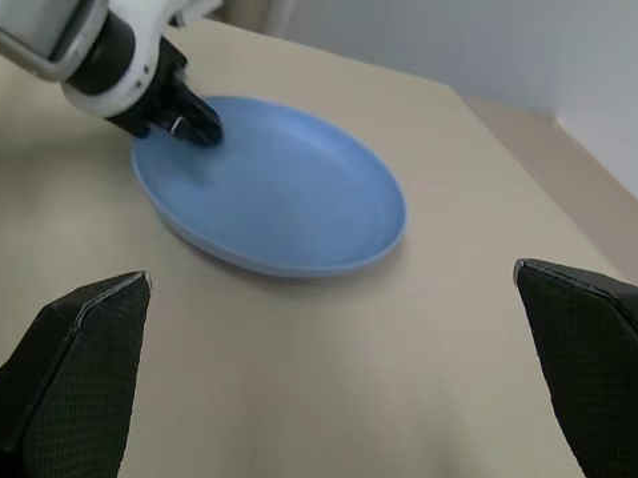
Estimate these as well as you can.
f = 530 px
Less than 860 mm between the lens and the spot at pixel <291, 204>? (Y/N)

Y

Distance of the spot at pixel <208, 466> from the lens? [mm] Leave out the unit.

215

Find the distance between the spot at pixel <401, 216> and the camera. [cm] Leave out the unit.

38.0

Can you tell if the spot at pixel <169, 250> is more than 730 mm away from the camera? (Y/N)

N

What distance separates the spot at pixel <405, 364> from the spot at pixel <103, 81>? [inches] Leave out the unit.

9.1

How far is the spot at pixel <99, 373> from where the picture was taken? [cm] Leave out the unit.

7.3

